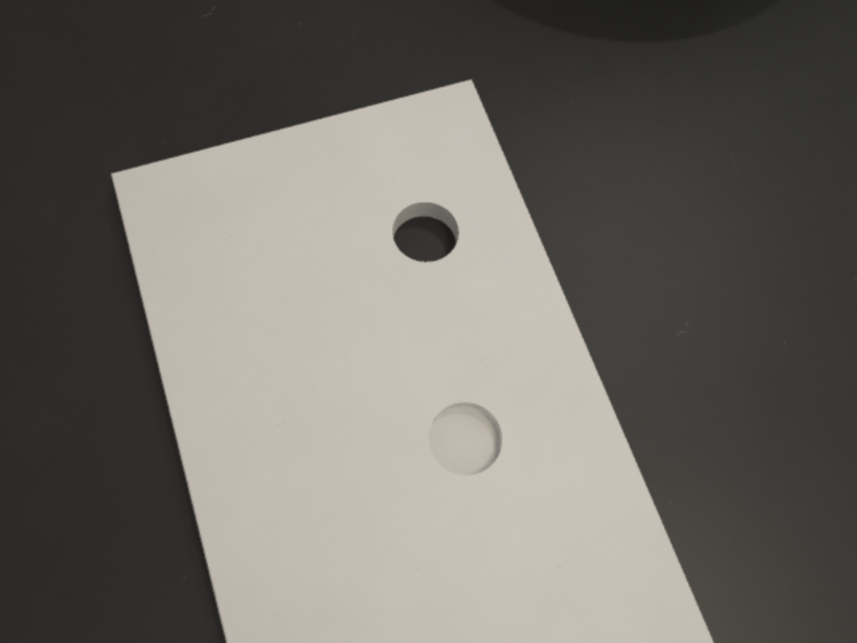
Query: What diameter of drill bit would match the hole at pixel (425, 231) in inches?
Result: 1.0 in.
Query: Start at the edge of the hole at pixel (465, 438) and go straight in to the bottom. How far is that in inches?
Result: 0.2 in.
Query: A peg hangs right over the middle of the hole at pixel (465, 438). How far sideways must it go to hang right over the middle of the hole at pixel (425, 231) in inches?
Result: 3.0 in.
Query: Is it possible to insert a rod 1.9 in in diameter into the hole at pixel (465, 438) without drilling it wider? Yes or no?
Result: No.
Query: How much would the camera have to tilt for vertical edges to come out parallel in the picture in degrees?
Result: 70 deg.
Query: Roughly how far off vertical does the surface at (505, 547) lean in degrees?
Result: 90 deg.
